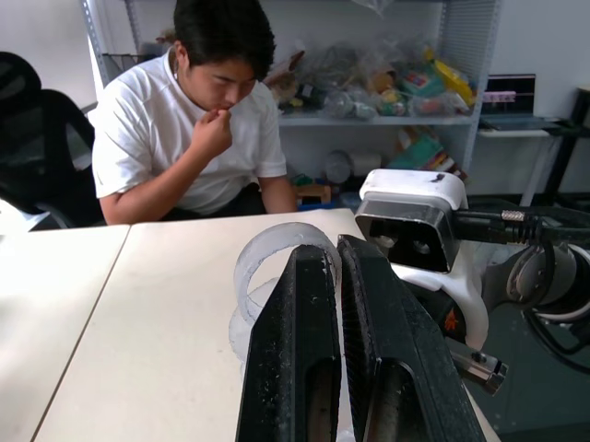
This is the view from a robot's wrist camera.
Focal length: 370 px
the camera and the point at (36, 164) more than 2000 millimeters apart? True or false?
false

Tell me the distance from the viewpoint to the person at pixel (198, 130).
approx. 829 millimeters

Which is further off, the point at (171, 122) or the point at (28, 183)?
the point at (28, 183)

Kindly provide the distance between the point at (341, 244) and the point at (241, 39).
approx. 692 millimeters

